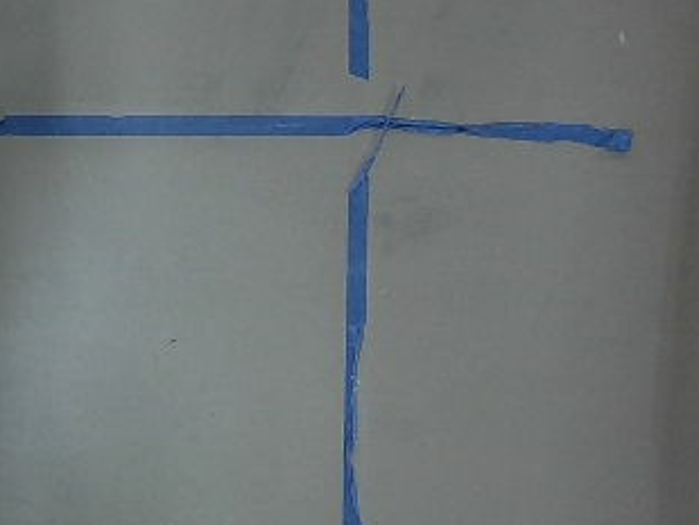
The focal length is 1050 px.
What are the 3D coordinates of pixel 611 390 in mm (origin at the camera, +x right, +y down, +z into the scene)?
(135, 65, 549)

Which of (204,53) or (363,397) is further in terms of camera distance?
(363,397)

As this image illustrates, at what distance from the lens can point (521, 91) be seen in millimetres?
515

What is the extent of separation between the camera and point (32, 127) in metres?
0.508

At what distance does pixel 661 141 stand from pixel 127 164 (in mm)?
265

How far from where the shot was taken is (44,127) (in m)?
0.508

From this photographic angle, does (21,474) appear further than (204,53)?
Yes

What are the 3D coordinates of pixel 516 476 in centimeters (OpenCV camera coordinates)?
(8.7, 11.0, 55.5)

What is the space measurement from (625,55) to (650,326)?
139mm

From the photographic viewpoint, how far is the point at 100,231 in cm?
51.9

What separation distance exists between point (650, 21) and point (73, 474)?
368mm

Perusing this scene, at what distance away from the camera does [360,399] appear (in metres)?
0.542

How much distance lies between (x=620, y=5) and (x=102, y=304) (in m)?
0.296

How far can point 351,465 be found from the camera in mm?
550

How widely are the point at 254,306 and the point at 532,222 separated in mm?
146

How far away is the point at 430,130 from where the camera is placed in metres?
0.517

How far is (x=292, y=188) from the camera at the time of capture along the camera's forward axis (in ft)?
1.705

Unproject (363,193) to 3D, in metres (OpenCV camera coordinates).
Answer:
(0.007, -0.034, 0.522)

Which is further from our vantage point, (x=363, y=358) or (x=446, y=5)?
(x=363, y=358)

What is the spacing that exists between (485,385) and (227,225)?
15.5 cm

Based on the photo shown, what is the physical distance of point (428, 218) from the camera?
526 millimetres
